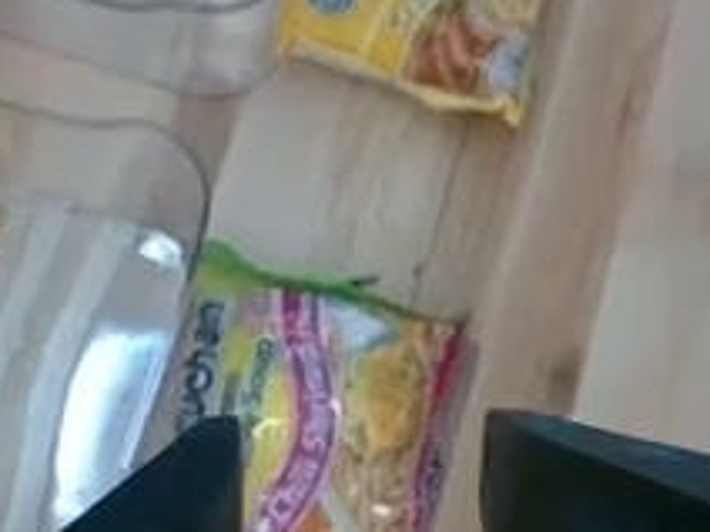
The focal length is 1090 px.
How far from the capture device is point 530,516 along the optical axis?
3.67 inches

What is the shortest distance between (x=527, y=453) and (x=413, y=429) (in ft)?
1.11

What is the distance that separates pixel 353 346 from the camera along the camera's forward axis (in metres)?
0.43

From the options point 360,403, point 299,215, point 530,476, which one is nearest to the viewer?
point 530,476

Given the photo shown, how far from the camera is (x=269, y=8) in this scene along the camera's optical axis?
1.647 ft

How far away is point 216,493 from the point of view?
0.08 m

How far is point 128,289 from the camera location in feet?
1.53

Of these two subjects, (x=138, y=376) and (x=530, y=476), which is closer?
(x=530, y=476)

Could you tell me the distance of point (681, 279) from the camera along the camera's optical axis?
1.595 feet

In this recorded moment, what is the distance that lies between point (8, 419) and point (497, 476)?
381mm

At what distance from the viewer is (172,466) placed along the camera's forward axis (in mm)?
89

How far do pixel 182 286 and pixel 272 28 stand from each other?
12.8 centimetres

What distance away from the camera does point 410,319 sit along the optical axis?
44.4 cm

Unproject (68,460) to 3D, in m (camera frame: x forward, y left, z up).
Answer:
(0.444, 0.120, -0.081)

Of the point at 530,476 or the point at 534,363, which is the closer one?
the point at 530,476

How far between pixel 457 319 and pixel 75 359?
0.541 ft

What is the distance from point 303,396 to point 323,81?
0.505 feet

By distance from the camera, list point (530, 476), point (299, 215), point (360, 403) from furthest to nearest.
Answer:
point (299, 215)
point (360, 403)
point (530, 476)

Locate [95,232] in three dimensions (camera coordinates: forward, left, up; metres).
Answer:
(0.471, 0.115, 0.015)

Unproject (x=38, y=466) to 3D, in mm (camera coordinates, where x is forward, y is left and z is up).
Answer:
(442, 132, -84)

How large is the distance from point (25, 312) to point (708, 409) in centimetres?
29.4

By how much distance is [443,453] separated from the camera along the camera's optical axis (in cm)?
45.2
